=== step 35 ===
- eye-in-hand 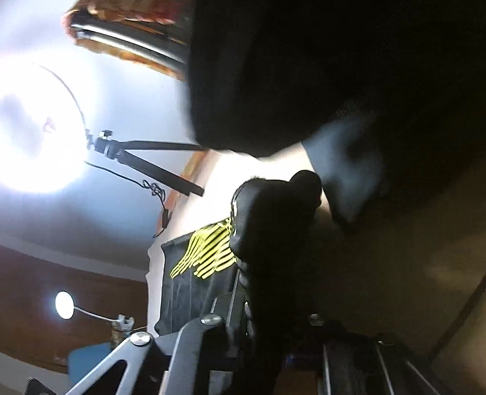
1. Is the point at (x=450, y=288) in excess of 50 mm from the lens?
Yep
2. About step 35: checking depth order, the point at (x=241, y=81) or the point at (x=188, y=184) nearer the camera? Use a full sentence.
From the camera's viewpoint, the closer of the point at (x=241, y=81) and the point at (x=188, y=184) is the point at (x=241, y=81).
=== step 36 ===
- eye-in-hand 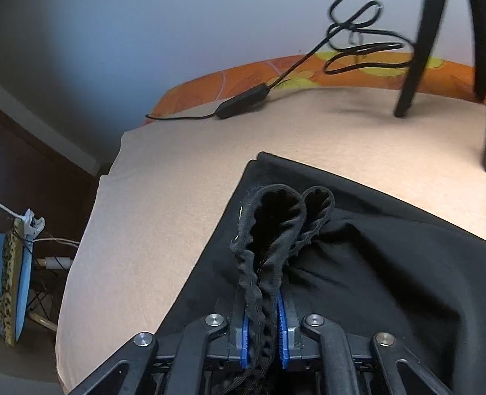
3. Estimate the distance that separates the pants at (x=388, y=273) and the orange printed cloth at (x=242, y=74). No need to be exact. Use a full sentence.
A straight line from the pants at (x=388, y=273) to the orange printed cloth at (x=242, y=74) would be 291 mm long.
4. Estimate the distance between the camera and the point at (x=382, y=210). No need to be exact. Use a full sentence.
The image puts the point at (x=382, y=210) at a depth of 111 mm.
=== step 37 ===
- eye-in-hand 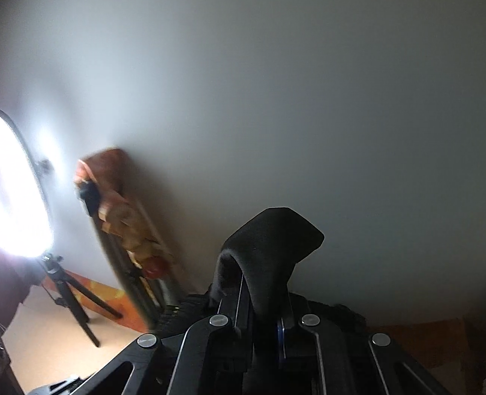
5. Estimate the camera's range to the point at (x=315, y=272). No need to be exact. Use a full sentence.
The distance between the lens and the point at (x=315, y=272) is 252 mm.
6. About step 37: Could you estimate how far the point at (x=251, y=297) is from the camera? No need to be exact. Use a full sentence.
From the lens, the point at (x=251, y=297) is about 96 mm away.
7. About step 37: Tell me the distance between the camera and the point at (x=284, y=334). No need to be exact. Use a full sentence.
By my estimate, the point at (x=284, y=334) is 74 mm from the camera.
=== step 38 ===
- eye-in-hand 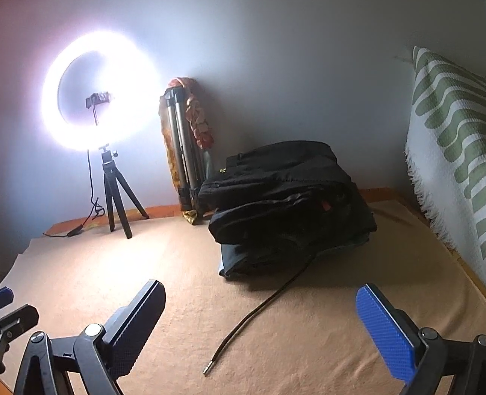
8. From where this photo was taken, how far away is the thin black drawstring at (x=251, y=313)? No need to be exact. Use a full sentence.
The scene depth at the thin black drawstring at (x=251, y=313) is 277 mm.
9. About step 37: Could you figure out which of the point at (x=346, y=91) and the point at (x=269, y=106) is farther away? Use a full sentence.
Depth comparison of the point at (x=346, y=91) and the point at (x=269, y=106): the farther is the point at (x=269, y=106).
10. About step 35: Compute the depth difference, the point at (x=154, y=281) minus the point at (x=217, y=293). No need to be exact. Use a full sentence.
Behind the point at (x=217, y=293), at a greater camera distance, sits the point at (x=154, y=281), by 333 mm.
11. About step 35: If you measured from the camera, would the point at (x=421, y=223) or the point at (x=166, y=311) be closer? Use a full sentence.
Of the point at (x=421, y=223) and the point at (x=166, y=311), the shallower in depth is the point at (x=421, y=223).
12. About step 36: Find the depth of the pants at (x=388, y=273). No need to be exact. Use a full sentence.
Relative to the camera, the pants at (x=388, y=273) sit at a depth of 97 mm.
